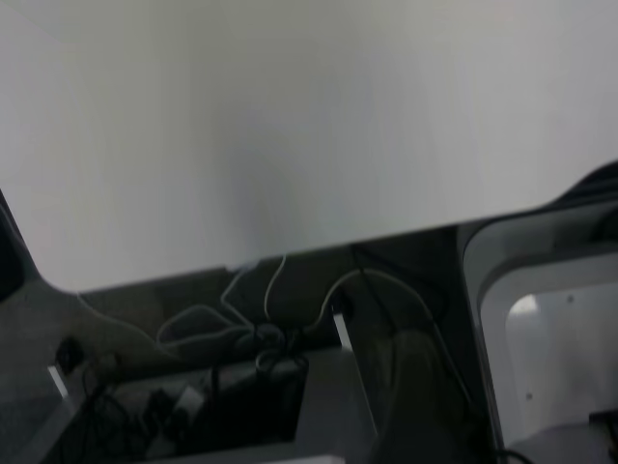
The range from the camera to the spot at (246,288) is 1527 mm.
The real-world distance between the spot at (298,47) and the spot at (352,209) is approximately 121 mm.
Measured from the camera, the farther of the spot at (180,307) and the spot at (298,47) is the spot at (180,307).
